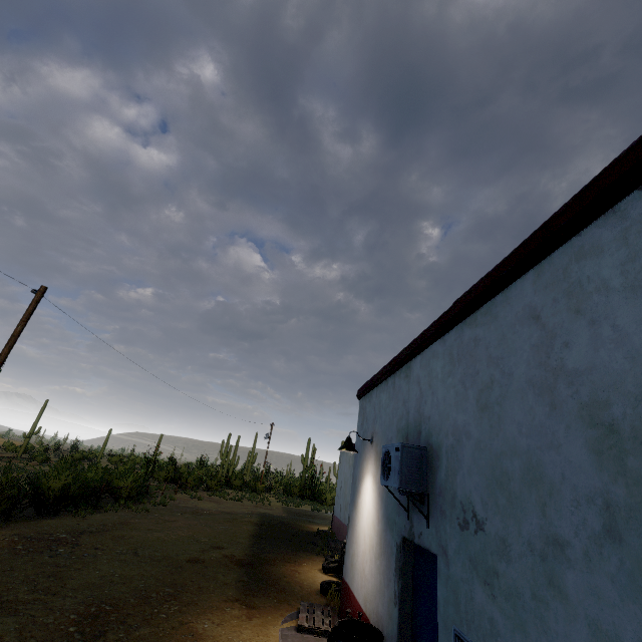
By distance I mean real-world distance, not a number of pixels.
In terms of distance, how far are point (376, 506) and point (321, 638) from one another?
9.19ft

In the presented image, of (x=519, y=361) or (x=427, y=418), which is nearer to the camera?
(x=519, y=361)

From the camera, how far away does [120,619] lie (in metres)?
5.61

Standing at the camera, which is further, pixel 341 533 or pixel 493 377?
pixel 341 533

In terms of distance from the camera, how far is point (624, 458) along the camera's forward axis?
72.9 inches

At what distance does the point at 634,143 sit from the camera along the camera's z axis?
2.07m

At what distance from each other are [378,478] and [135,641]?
467 cm

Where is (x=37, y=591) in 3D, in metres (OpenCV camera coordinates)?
(-5.44, 5.19, 6.16)

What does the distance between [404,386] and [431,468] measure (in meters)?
1.71

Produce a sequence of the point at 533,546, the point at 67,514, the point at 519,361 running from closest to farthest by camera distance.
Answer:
the point at 533,546 < the point at 519,361 < the point at 67,514

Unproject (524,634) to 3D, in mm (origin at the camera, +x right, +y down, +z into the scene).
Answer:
(1451, 2239, 2293)

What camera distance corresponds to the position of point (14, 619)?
509cm

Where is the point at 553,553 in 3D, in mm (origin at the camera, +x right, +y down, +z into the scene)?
(1583, 1583, 2188)

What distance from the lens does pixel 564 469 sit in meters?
2.22

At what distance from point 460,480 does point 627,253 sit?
2578 millimetres

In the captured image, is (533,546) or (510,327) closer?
(533,546)

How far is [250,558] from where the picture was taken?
406 inches

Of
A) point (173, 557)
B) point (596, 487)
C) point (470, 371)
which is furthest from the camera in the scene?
point (173, 557)

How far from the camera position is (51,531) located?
10.6 m

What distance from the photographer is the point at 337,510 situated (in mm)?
16609

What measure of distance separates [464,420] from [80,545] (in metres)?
11.6

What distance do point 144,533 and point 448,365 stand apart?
12694 millimetres

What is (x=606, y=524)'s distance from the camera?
6.18ft
